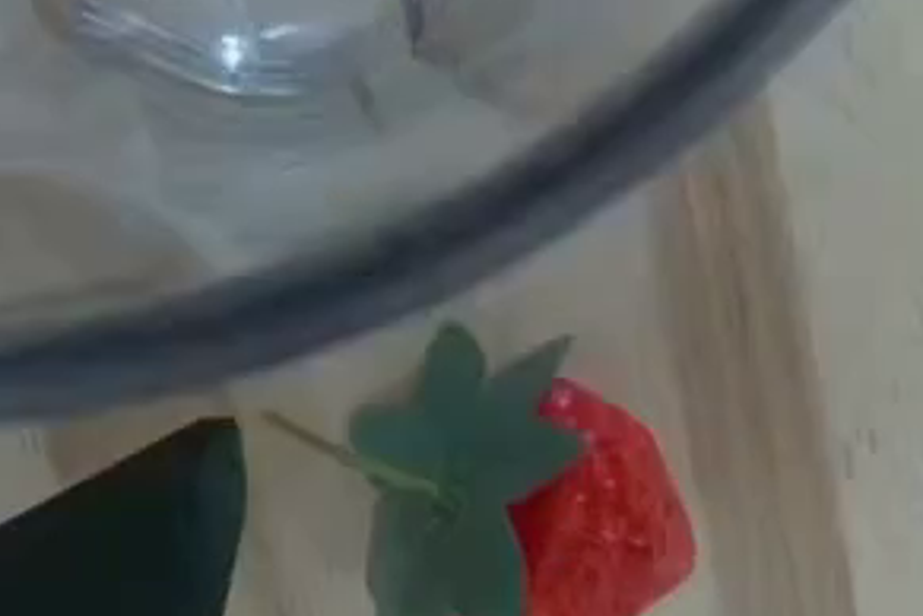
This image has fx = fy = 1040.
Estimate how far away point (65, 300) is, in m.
0.128
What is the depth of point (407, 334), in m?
0.132
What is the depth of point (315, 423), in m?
0.132
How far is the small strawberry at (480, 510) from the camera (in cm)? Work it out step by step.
Physical span ≈ 4.0 cm
Opposite edges: (369, 566), (645, 430)
Apparent span = √((645 − 369)² + (566 − 430)²) = 308 px
Distance from the camera = focal length × physical span / apparent span = 1040 × 4.0 / 308 = 13.5 cm
